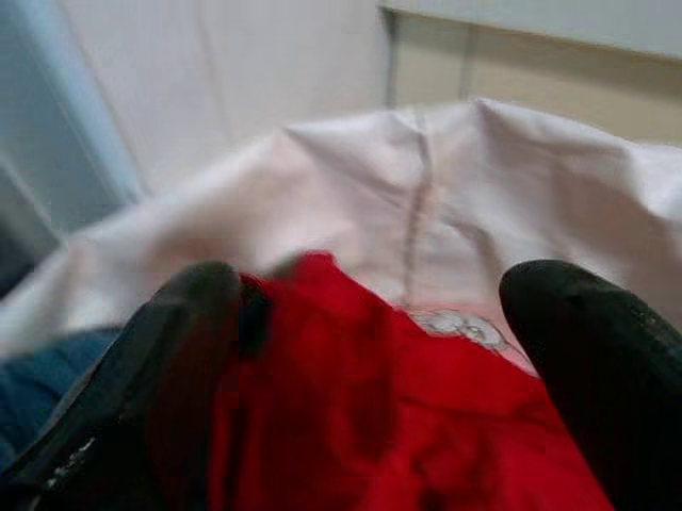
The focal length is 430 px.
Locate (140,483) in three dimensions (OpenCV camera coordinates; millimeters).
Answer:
(-28, 34, 61)

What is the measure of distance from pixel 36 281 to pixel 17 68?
0.254 feet

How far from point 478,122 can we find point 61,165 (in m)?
0.186

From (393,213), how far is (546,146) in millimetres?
82

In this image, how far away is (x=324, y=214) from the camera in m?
0.240

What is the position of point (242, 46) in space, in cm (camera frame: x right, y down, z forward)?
(-4.7, -9.9, 21.1)

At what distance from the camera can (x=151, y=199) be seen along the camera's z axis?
0.631ft

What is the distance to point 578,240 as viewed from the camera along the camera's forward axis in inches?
8.39

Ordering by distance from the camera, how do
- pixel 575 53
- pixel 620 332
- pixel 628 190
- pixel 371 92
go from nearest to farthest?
pixel 620 332 < pixel 628 190 < pixel 575 53 < pixel 371 92

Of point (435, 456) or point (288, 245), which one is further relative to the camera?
point (288, 245)

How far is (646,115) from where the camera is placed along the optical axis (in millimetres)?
231

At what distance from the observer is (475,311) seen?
0.277 meters

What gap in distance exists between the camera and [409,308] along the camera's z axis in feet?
0.972

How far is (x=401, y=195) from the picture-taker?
9.15 inches

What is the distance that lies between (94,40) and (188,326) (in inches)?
5.51

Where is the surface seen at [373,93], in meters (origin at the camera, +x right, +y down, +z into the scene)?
(0.027, -0.118, 0.328)

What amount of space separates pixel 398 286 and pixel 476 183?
0.087 m

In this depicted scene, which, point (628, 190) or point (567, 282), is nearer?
point (567, 282)

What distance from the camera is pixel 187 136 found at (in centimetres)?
20.6

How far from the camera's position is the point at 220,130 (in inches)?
8.69

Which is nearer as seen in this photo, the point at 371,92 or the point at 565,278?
the point at 565,278

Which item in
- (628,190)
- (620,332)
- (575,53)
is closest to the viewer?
(620,332)

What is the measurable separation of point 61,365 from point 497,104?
0.218 m
